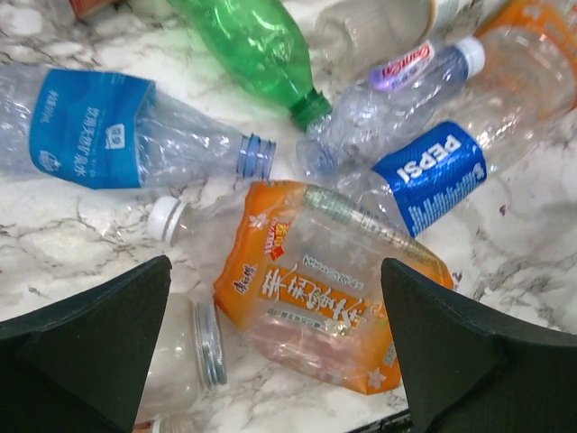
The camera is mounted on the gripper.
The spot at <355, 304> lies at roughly 9.0 in from the camera.
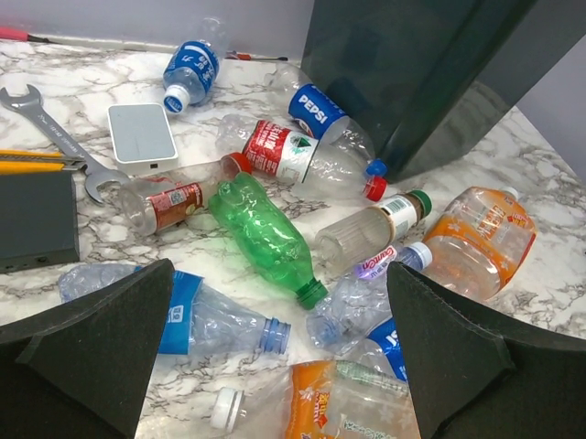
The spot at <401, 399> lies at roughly 10.8 in from the camera.
